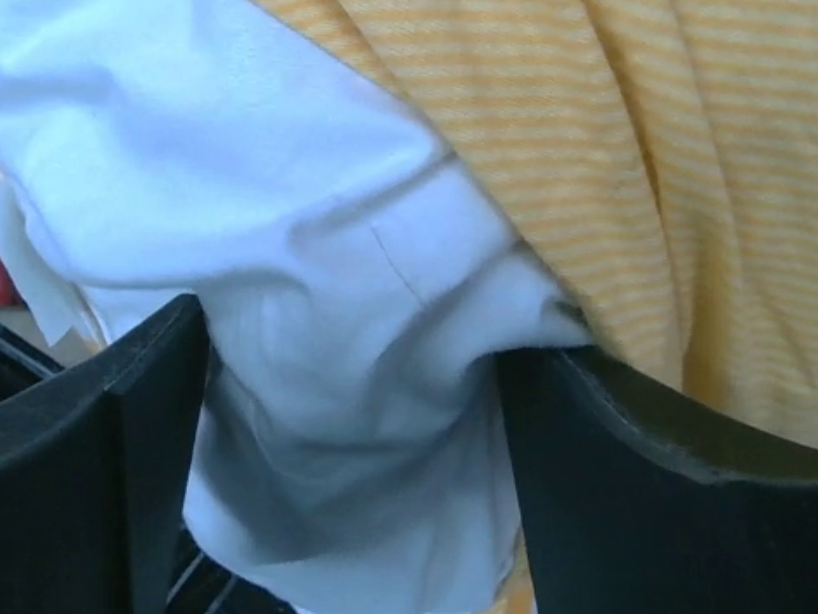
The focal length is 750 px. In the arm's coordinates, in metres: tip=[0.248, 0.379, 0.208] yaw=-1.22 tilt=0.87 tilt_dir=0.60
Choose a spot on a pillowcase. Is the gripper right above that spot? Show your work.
Pillowcase: at (739, 66)
Going straight down, the gripper lands at: (352, 310)
Gap right in the image ~ 0.065 m
Gap up in the image ~ 0.040 m
Image right, in the arm's axes = (cos(yaw), sin(yaw)) = (cos(-1.22), sin(-1.22)) = (0.344, -0.939)
Image up, in the arm's axes = (-sin(yaw), cos(yaw)) = (0.939, 0.344)
Move = gap right * image right + gap up * image up = 0.065 * (0.344, -0.939) + 0.040 * (0.939, 0.344) = (0.060, -0.047) m
Goal = tip + move = (0.248, 0.379) + (0.060, -0.047) = (0.308, 0.332) m
Length of the move = sqrt(0.060**2 + (-0.047)**2) = 0.076 m
Lined up (within 0.02 m)? 0.076 >= 0.02, so no
